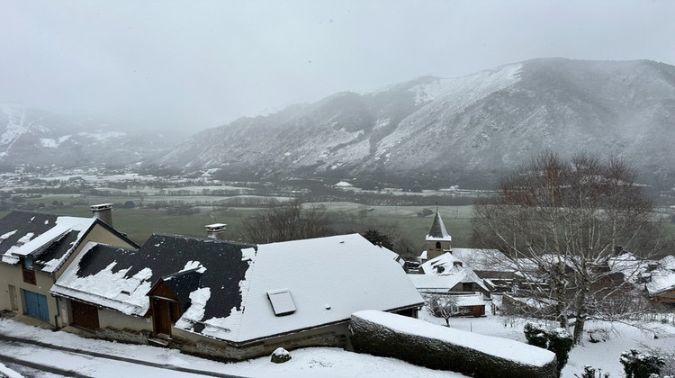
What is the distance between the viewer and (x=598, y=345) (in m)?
20.5

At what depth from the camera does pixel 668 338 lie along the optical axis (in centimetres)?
2044

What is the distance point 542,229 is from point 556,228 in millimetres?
1313

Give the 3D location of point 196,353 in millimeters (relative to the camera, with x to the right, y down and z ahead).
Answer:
(-5685, 6630, 15938)

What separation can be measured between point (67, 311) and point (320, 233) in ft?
96.3

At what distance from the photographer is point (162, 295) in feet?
55.0

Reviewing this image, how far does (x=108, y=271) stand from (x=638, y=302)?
30.4 metres

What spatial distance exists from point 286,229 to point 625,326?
1283 inches

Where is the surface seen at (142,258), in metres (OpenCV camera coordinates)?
(-10.23, 3.66, 20.73)

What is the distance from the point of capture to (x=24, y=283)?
75.8 feet

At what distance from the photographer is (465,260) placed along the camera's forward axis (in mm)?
56438

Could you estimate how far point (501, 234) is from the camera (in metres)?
27.3

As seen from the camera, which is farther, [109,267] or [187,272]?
[109,267]

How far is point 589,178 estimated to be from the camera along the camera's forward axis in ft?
67.2

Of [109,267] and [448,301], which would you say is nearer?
[109,267]

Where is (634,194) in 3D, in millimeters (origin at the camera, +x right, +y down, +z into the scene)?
(15455, 304, 20516)

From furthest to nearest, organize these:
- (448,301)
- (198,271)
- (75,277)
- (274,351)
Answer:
(448,301), (75,277), (198,271), (274,351)

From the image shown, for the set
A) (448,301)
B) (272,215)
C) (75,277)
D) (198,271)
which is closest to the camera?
(198,271)

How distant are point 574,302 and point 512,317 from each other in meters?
9.82

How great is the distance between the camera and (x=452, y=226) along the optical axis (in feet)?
251

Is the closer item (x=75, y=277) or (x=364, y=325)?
(x=364, y=325)

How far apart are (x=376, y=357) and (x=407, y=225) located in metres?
66.1

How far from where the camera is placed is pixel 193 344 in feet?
52.7
